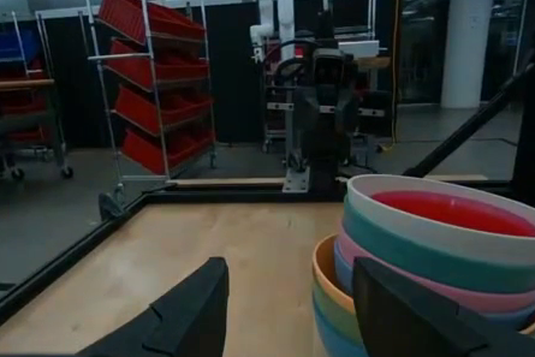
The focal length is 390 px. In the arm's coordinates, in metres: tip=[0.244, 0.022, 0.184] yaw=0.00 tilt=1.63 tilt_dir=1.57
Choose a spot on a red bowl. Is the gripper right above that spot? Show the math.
Red bowl: pixel (453, 213)
Going straight down, the gripper lands: below the picture
Offset right in the picture ≈ 0.155 m
Offset up in the picture ≈ 0.224 m
Picture right, in the arm's axes = (cos(yaw), sin(yaw)) = (cos(0.00), sin(0.00)) = (1.000, 0.000)
Picture up, in the arm's axes = (-sin(yaw), cos(yaw)) = (0.000, 1.000)
Move = offset right × picture right + offset up × picture up = 0.155 × (1.000, 0.000) + 0.224 × (0.000, 1.000) = (0.155, 0.224) m
Target = tip + move = (0.244, 0.022) + (0.155, 0.224) = (0.399, 0.246) m
Distance to move = √(0.155² + 0.224²) = 0.272 m
Lined up (within 0.02 m)? 0.272 ≥ 0.02, so no
